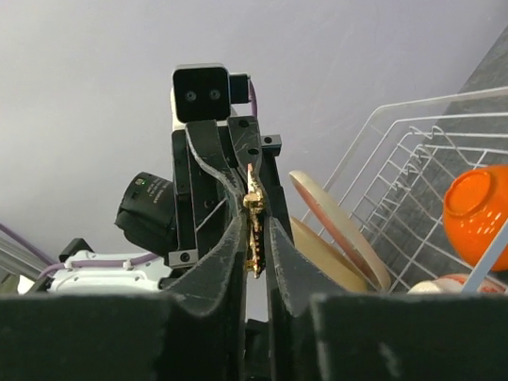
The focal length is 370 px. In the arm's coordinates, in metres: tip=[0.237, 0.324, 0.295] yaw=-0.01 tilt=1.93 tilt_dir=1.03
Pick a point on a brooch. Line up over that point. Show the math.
Brooch: pixel (254, 229)
Spot straight below the gripper: (258, 224)
Gap right in the picture ≈ 0.001 m
Gap up in the picture ≈ -0.011 m
Picture right, in the arm's axes = (cos(yaw), sin(yaw)) = (cos(-0.01), sin(-0.01)) = (1.000, -0.010)
Picture up, in the arm's axes = (-sin(yaw), cos(yaw)) = (0.010, 1.000)
Move = gap right * picture right + gap up * picture up = 0.001 * (1.000, -0.010) + (-0.011) * (0.010, 1.000) = (0.001, -0.011) m
Target = tip + move = (0.237, 0.324) + (0.001, -0.011) = (0.238, 0.313) m
Length of the move = sqrt(0.001^2 + (-0.011)^2) = 0.011 m
Lined up already (within 0.02 m)? 0.011 < 0.02, so yes
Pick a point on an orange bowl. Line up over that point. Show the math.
Orange bowl: pixel (496, 209)
Spot straight below the gripper: (258, 224)
Gap right in the picture ≈ 0.080 m
Gap up in the picture ≈ 0.179 m
Picture right, in the arm's axes = (cos(yaw), sin(yaw)) = (cos(-0.01), sin(-0.01)) = (1.000, -0.010)
Picture up, in the arm's axes = (-sin(yaw), cos(yaw)) = (0.010, 1.000)
Move = gap right * picture right + gap up * picture up = 0.080 * (1.000, -0.010) + 0.179 * (0.010, 1.000) = (0.082, 0.178) m
Target = tip + move = (0.237, 0.324) + (0.082, 0.178) = (0.319, 0.502) m
Length of the move = sqrt(0.082^2 + 0.178^2) = 0.196 m
Lined up already (within 0.02 m)? 0.196 >= 0.02, so no
